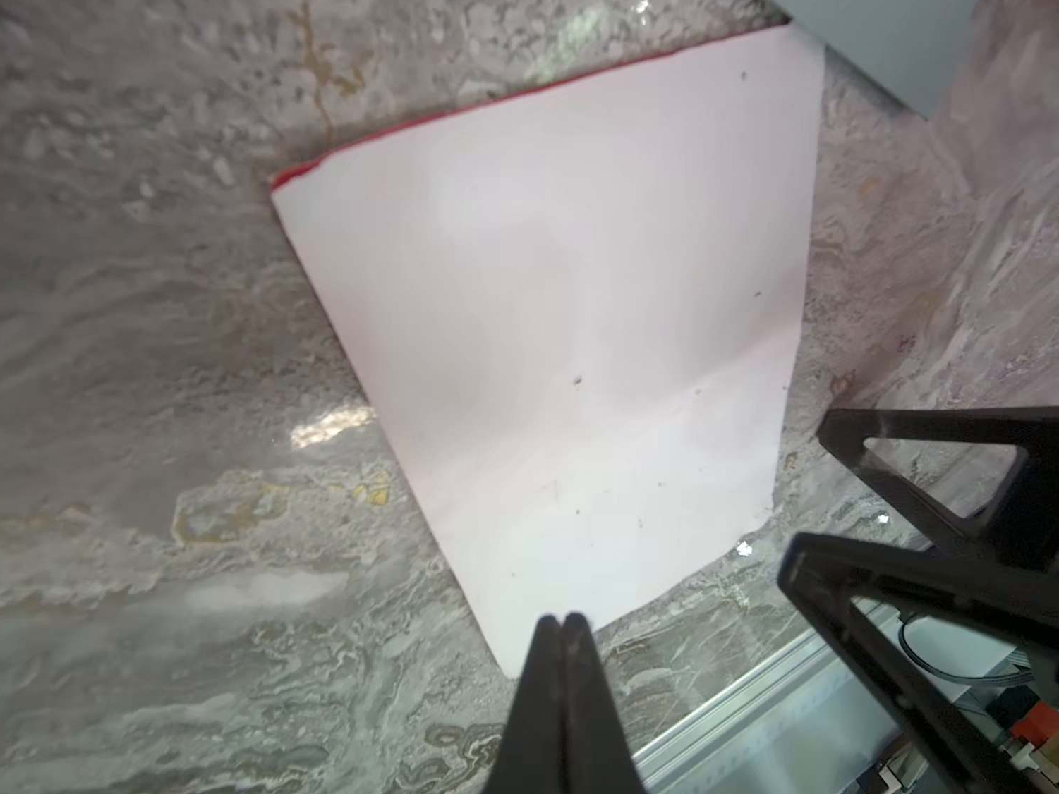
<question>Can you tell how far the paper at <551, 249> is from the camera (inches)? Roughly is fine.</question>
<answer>~4 in.</answer>
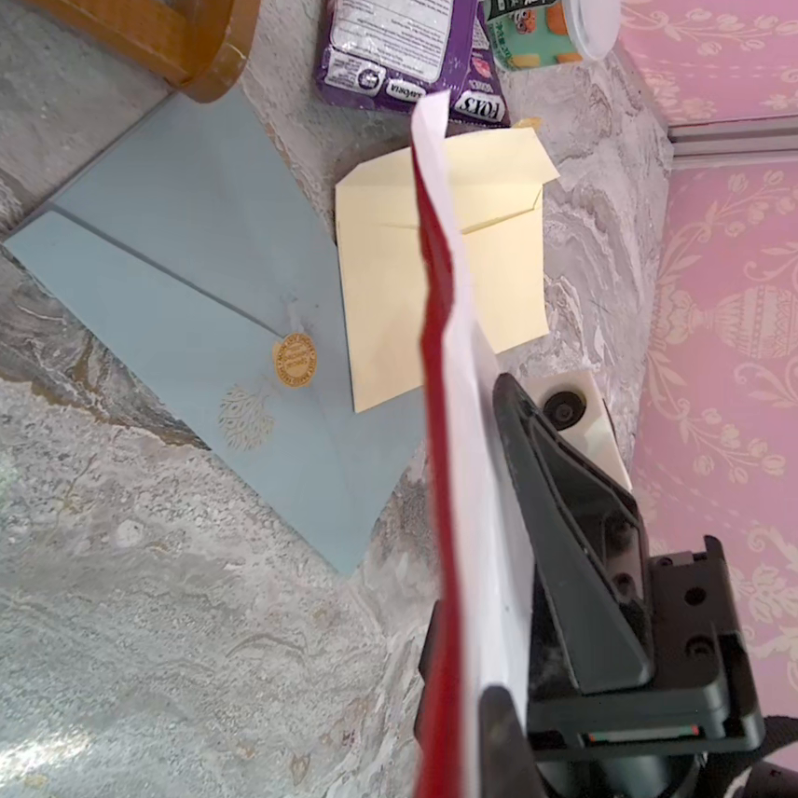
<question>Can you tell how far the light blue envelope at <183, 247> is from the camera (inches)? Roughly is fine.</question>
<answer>~10 in.</answer>
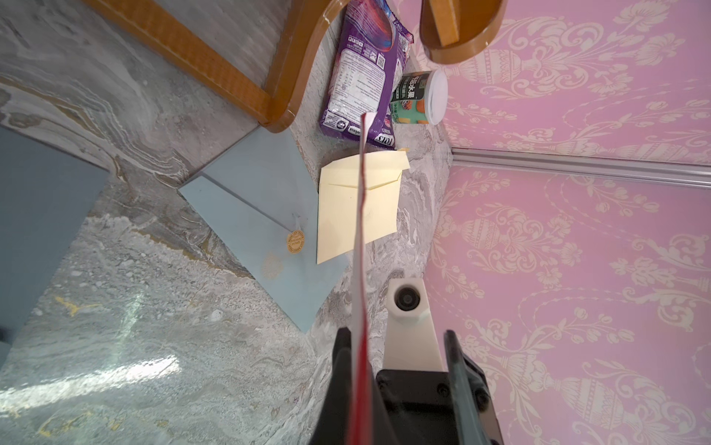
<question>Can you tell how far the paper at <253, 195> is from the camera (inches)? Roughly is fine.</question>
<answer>~9 in.</answer>
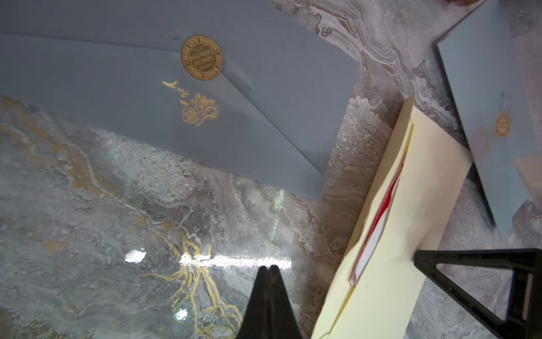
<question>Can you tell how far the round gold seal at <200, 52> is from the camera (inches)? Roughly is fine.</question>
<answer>~5 in.</answer>
